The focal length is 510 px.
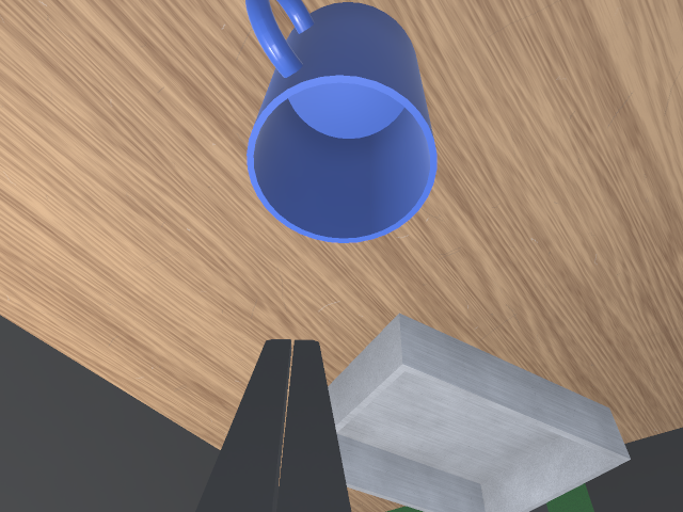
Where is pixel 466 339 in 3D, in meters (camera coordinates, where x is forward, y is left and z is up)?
(0.456, -0.111, -0.074)

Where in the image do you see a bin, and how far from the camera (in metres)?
(459, 434), 0.549 metres

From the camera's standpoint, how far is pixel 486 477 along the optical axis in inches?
23.82

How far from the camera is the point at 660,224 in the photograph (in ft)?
1.211

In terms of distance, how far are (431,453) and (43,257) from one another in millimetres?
437

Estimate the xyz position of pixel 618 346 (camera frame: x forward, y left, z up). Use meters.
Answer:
(0.454, -0.244, -0.080)

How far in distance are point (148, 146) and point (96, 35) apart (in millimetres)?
72

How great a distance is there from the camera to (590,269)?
15.69 inches

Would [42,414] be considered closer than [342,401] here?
No

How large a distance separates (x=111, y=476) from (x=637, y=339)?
58.7 centimetres

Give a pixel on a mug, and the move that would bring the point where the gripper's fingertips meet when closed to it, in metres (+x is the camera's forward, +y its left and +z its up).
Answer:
(340, 131), offset (0.189, -0.013, 0.103)

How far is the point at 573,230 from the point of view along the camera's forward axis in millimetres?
376

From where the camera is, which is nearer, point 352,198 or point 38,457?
point 352,198

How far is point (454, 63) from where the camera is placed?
11.87 inches

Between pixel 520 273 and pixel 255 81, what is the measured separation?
0.245m

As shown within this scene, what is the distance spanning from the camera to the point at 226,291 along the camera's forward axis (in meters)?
0.429

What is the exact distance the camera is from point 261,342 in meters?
0.469

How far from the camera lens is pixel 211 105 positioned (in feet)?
1.062

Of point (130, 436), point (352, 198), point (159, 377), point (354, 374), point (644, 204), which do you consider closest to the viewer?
point (352, 198)
